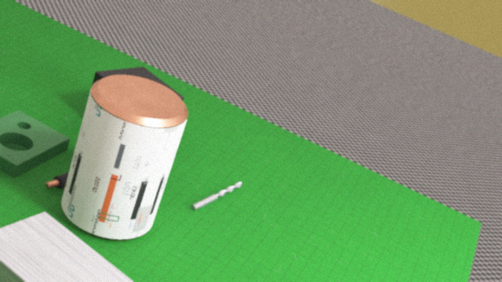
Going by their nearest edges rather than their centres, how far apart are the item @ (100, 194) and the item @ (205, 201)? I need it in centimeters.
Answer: 4.2 centimeters
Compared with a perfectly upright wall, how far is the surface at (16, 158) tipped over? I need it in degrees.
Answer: 90 degrees
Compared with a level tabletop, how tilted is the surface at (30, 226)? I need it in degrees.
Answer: 0 degrees
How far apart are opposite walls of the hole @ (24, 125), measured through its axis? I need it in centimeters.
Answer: 1.2 centimeters
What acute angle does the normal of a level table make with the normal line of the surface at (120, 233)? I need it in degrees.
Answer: 90 degrees
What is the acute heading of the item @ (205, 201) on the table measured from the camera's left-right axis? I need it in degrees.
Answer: 56 degrees
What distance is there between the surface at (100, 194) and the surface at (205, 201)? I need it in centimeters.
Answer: 12.9 centimeters
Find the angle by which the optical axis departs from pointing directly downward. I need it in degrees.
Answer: 64 degrees
